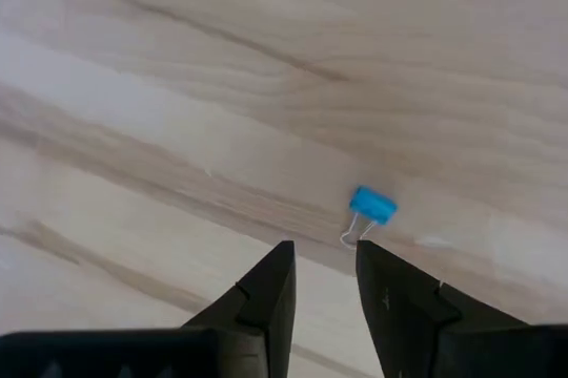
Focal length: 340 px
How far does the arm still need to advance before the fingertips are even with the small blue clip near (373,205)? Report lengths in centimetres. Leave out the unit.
1.3

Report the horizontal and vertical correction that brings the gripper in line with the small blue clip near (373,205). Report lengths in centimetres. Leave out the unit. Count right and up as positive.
1.8, 1.1

